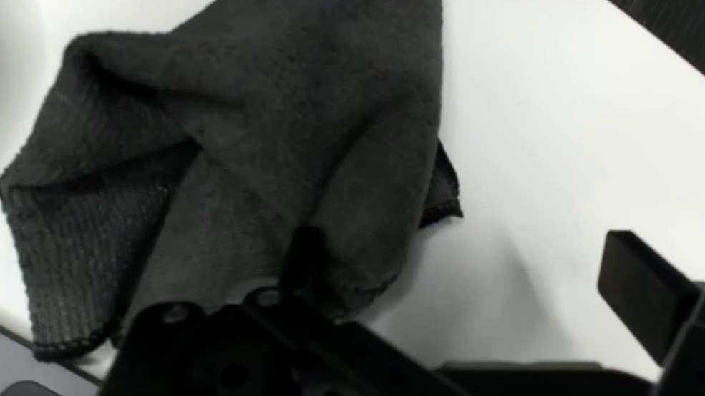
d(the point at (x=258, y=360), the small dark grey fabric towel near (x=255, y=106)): 80 mm
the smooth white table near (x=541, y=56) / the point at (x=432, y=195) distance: 98 mm
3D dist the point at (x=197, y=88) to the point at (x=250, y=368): 83 mm
